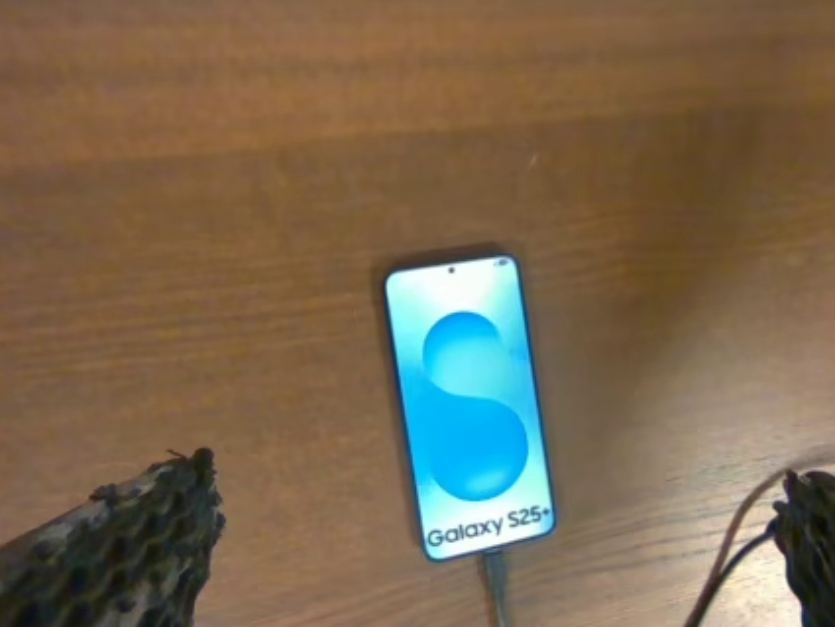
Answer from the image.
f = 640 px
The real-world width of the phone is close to 0.072 m.
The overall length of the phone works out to 0.157 m.
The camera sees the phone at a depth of 0.343 m.
